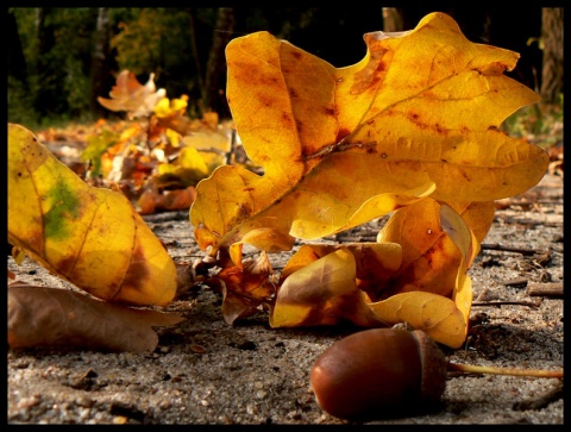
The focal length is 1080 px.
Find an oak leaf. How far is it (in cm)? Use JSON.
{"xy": [369, 174], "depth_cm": 25.3}
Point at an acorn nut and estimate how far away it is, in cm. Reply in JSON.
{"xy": [380, 375], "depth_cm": 20.3}
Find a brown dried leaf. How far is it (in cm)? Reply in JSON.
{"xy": [79, 321], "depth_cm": 22.6}
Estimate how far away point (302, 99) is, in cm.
24.9
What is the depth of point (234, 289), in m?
0.262
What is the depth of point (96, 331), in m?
0.228
